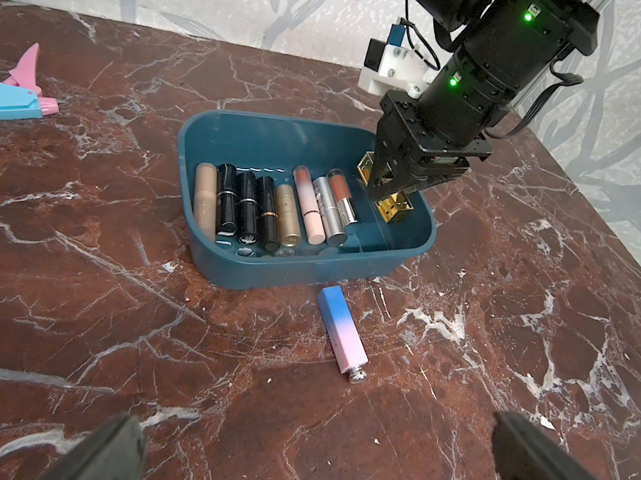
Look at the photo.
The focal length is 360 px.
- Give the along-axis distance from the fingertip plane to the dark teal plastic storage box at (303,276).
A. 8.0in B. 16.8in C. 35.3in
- A.
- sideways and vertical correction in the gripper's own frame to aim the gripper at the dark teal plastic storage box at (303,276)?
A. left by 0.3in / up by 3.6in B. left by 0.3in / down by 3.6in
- B.
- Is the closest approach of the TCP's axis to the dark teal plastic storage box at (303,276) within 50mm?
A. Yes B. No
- B.
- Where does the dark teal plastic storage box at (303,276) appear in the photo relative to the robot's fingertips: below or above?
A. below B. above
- B.
